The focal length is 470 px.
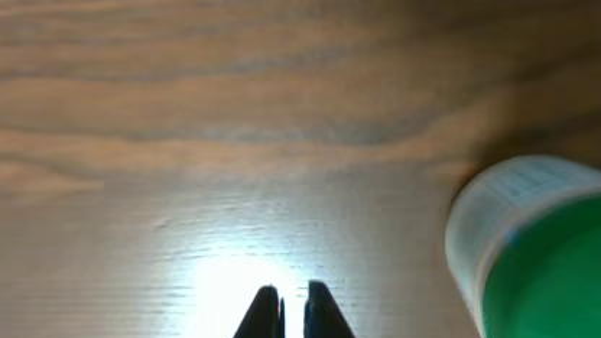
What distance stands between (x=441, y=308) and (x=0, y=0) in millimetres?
232

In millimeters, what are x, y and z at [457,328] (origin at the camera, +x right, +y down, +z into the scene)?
(65, 67, 200)

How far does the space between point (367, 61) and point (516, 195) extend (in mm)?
75

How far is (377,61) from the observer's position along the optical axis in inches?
7.26

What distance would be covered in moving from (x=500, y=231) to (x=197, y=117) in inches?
4.89

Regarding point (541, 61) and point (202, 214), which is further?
point (202, 214)

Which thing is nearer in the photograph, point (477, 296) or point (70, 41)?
point (477, 296)

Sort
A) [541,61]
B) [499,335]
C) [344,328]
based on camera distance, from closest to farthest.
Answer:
[344,328] < [499,335] < [541,61]

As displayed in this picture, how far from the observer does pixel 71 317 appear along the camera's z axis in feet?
0.73

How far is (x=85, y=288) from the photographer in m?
0.22

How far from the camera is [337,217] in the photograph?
0.649 ft

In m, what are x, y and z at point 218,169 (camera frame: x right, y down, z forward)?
(-0.035, 0.000, 0.200)

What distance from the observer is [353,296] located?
0.20m

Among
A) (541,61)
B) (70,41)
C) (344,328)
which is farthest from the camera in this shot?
(70,41)

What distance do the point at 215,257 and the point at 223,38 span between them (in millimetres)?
95

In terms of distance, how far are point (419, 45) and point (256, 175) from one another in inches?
3.31

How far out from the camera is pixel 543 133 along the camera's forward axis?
18.2 centimetres

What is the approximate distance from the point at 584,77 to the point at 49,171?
0.742ft

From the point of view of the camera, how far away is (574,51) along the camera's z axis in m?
0.17

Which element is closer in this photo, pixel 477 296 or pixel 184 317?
pixel 477 296

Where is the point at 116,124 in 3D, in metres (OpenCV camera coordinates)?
(-0.081, -0.019, 0.202)

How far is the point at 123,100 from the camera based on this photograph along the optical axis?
200 millimetres

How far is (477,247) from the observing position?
0.15m
